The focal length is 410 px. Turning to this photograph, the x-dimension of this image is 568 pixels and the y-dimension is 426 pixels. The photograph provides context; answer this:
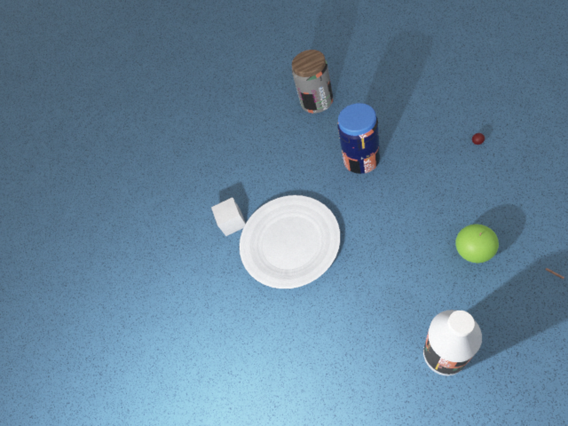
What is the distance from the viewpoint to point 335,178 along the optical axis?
3.035 feet

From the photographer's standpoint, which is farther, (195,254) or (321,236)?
(195,254)

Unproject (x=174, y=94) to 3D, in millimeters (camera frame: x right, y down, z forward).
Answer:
(-322, -348, 1200)

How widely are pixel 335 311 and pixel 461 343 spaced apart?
10.74 inches

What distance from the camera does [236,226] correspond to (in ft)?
2.963

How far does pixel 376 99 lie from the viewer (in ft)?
3.321

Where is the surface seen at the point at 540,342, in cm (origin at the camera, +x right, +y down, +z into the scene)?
(42.4, 21.3, 67.4)

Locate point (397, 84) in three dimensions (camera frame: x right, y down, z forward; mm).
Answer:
(283, -320, 1021)

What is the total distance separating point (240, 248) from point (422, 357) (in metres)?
0.407

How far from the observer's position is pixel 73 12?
157.9 cm

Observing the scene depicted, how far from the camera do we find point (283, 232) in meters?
0.884

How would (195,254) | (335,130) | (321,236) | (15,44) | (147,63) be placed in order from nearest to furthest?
(321,236) < (195,254) < (335,130) < (147,63) < (15,44)

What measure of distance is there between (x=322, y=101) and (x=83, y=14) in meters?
1.127

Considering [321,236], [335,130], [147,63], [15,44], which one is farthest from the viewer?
[15,44]

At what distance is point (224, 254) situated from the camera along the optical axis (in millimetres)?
895

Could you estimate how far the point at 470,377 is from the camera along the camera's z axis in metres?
0.672

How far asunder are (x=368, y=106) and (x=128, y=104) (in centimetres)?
76.7

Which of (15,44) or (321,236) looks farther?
(15,44)

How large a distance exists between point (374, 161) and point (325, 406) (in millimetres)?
497

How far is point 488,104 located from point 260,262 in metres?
0.627

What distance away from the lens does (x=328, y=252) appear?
0.825 meters

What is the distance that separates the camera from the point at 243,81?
3.803 ft
